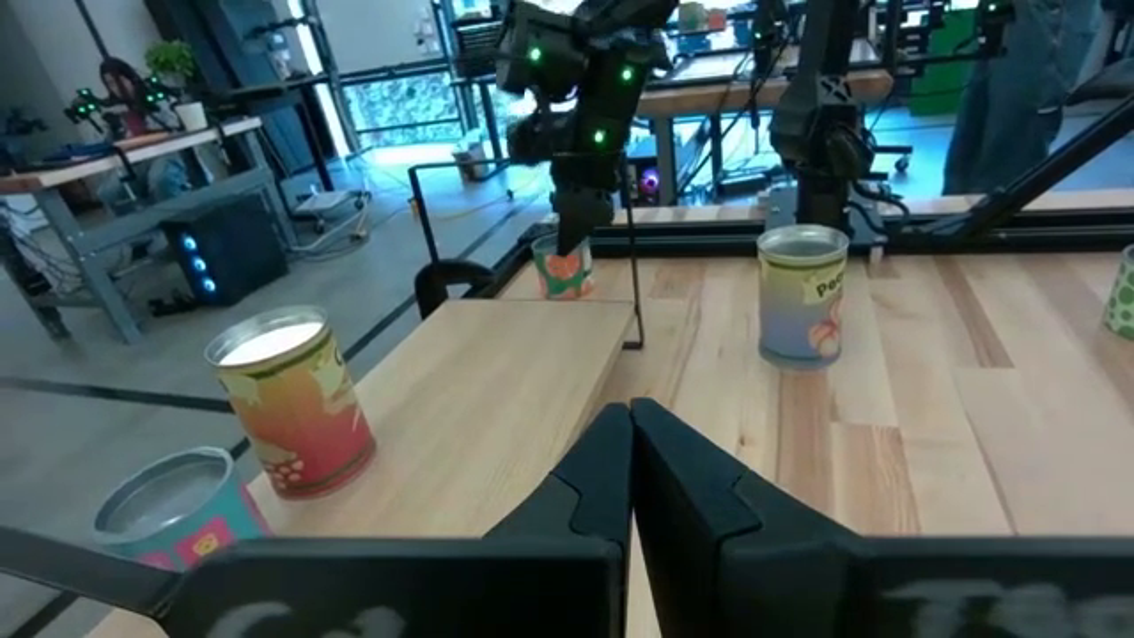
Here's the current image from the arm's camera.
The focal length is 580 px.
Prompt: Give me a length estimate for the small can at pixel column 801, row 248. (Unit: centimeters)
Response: 11.5cm.

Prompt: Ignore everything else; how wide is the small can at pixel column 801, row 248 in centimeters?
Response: 5.9cm.

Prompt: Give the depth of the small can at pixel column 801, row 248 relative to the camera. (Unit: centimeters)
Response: 45.8cm.

